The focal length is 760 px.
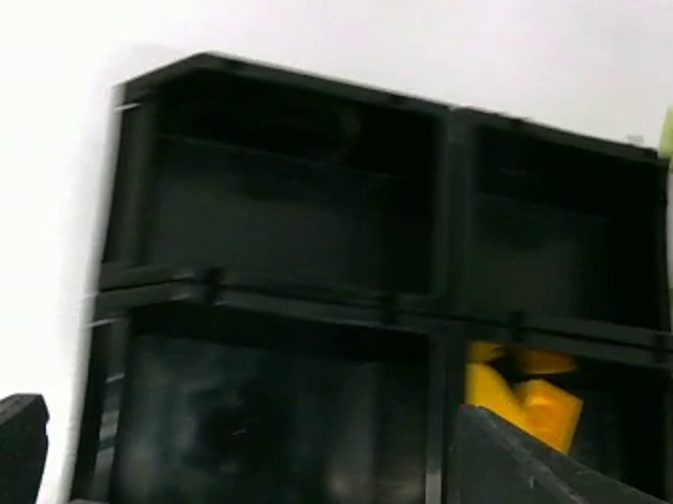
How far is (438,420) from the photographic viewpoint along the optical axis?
36.8 cm

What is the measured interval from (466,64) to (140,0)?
0.725 feet

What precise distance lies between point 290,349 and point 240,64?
15.5 centimetres

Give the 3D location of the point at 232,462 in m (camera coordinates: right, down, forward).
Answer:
(-0.057, 0.116, 0.404)

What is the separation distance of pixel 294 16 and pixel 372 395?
0.250 meters

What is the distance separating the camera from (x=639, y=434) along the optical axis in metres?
0.472

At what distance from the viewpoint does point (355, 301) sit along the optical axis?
0.371 meters

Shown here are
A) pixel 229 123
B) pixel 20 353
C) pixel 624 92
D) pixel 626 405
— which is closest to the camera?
pixel 20 353

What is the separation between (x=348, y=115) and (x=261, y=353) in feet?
0.460

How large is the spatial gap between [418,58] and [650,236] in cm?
19.1

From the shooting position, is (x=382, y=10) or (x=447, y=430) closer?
(x=447, y=430)

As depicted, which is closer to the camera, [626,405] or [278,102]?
[278,102]

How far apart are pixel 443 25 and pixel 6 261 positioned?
0.332m

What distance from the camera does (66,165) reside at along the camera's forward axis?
16.72 inches

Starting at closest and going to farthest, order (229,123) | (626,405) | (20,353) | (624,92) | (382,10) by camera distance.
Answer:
1. (20,353)
2. (229,123)
3. (626,405)
4. (382,10)
5. (624,92)

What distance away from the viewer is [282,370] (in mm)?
428

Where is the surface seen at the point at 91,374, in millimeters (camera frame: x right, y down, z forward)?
(-122, 61, 364)

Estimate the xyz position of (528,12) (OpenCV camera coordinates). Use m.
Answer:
(0.136, -0.170, 0.572)

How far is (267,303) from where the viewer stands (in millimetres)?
356

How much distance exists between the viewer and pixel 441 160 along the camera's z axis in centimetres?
41.4

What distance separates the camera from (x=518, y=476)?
0.110 meters

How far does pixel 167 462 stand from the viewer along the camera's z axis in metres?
0.392
